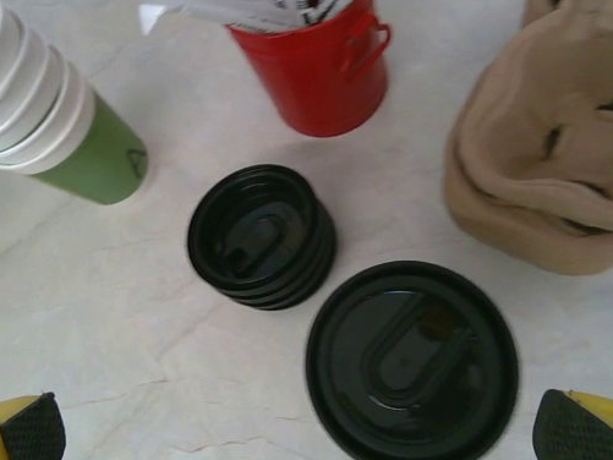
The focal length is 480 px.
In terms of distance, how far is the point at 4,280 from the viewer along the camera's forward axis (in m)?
0.410

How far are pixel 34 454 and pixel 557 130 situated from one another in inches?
10.34

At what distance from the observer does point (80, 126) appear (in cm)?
30.3

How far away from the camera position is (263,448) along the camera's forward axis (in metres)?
0.312

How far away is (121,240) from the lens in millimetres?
391

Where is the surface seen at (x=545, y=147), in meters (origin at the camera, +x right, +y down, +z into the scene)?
(0.122, -0.042, 0.250)

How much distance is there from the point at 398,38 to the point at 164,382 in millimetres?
317

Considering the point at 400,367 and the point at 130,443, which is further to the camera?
the point at 130,443

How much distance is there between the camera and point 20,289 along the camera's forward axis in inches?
15.86

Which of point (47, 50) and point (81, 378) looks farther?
point (81, 378)

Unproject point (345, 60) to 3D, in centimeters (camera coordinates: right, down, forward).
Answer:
(2.3, -10.2, 29.1)

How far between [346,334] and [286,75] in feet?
0.572

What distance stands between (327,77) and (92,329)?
262 millimetres

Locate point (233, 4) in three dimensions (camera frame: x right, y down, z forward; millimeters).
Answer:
(-37, -113, 240)

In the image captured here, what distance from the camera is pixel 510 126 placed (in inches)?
9.21

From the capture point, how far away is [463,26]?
1.215 ft

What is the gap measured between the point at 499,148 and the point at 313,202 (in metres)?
0.108

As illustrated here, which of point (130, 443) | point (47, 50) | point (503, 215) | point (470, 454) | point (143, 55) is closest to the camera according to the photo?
point (470, 454)

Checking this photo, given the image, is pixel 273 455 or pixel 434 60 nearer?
pixel 273 455

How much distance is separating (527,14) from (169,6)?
20.3cm

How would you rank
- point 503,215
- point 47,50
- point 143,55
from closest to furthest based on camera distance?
point 503,215, point 47,50, point 143,55

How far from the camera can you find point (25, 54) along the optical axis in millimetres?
257

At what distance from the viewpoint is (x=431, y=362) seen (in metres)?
0.187
